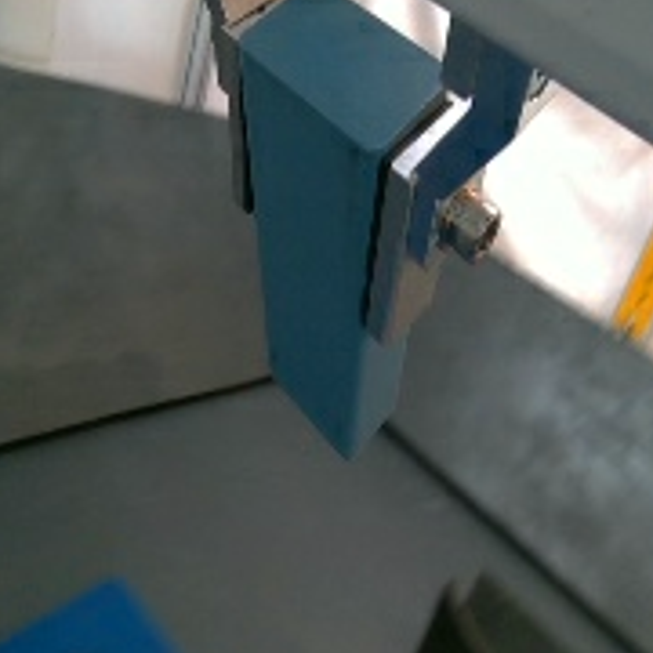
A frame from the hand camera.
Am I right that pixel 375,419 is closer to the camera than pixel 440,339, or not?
Yes.
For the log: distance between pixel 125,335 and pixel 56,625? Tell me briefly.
Straight line: 24 centimeters.
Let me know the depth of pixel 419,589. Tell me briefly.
Close to 43 centimeters.
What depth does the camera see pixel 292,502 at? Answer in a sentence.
Pixel 292,502 sits about 45 centimeters away.
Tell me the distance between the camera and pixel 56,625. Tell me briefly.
Somewhere near 23 centimeters.
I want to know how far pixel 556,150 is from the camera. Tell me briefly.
73 centimeters.
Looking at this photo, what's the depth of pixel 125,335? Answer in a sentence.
That's 45 centimeters.
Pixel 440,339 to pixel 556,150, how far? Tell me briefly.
~26 centimeters
